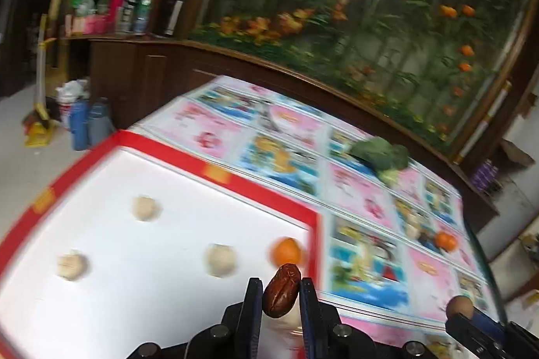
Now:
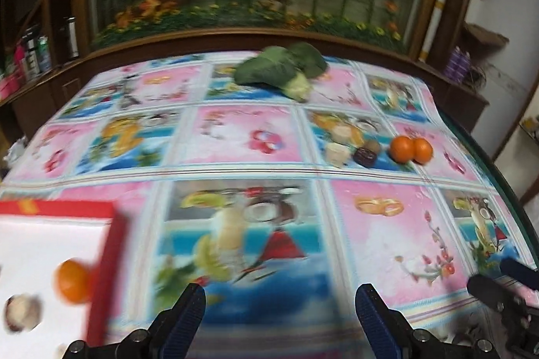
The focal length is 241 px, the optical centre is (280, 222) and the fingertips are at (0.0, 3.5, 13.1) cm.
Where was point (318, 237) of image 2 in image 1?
[402, 274]
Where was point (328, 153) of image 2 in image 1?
[406, 230]
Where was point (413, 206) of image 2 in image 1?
[441, 274]
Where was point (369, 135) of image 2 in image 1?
[424, 225]
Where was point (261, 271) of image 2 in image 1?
[382, 282]
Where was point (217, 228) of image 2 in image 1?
[360, 253]
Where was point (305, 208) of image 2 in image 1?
[396, 257]
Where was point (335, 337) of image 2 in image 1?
[414, 324]
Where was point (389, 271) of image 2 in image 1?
[429, 301]
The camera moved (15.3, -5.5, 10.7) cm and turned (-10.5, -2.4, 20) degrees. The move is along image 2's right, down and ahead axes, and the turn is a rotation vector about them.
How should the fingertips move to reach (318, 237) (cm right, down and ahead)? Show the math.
Match in image 1: (402, 274)
Lens distortion: too large to triangulate
Depth ≈ 17.5 cm
Right of the camera = (x − centre x) × depth ÷ focal length = (318 − 280) × 17.5 ÷ 241 = 2.8 cm
Down from the camera = (y − centre y) × depth ÷ focal length = (237 − 222) × 17.5 ÷ 241 = 1.1 cm
From the fingertips = (right, down, depth) − fingertips = (2.8, 1.1, 17.5) − (0.0, 3.5, 13.1) = (2.8, -2.4, 4.4) cm
If I closed now, would that point be between the fingertips? no
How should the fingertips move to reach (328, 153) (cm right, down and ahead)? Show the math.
Match in image 1: (406, 230)
Lens distortion: too large to triangulate
Depth ≈ 22.0 cm
Right of the camera ≈ 4.6 cm
Down from the camera ≈ -6.6 cm
From the fingertips = (right, down, depth) − fingertips = (4.6, -6.6, 22.0) − (0.0, 3.5, 13.1) = (4.6, -10.1, 8.9) cm
If I closed now, would that point be between the fingertips? no
